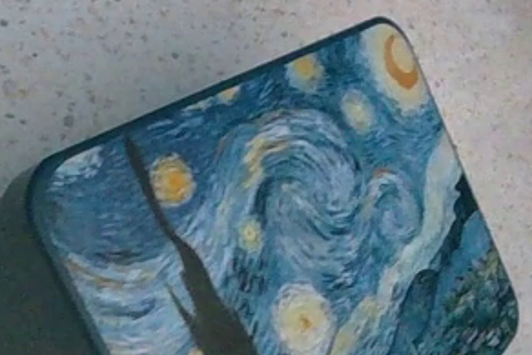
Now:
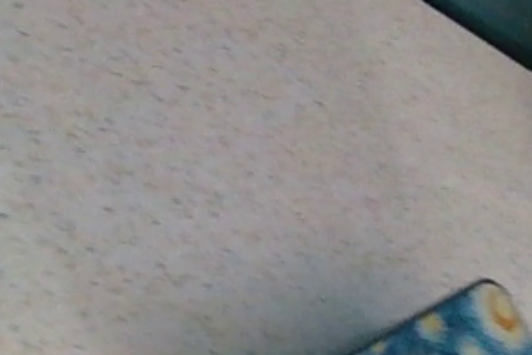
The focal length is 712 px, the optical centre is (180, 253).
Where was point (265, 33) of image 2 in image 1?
out of view
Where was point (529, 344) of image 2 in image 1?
[427, 107]
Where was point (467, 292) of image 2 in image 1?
[357, 32]
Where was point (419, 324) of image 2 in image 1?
[290, 68]
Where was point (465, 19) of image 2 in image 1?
out of view
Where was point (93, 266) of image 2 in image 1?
out of view
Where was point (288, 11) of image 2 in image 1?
out of view
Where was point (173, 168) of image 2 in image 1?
out of view
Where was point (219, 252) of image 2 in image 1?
out of view
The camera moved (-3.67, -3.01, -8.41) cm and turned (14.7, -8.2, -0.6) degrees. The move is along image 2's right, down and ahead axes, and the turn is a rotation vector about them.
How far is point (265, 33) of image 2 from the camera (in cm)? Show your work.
Match in image 1: out of view, so can't triangulate
Estimated depth: about 44.7 cm
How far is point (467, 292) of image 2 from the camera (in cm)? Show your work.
Match in image 1: (357, 32)
Lens distortion: small
Corrected for the turn = (357, 32) rotated by (-14.7, 8.2, 0.6) degrees = (461, 218)
Shift in y = 218 - 292 = -74 px
Pixels from centre = 218 - 253 = -35 px
Depth = (focal length * move down - pixels from centre * move ahead) / shift = (712 * (-3.01) - (-35) * (-8.41)) / (-74) = (-2143.12 - 294.35) / (-74) = -2437.47 / (-74) = 32.9 cm
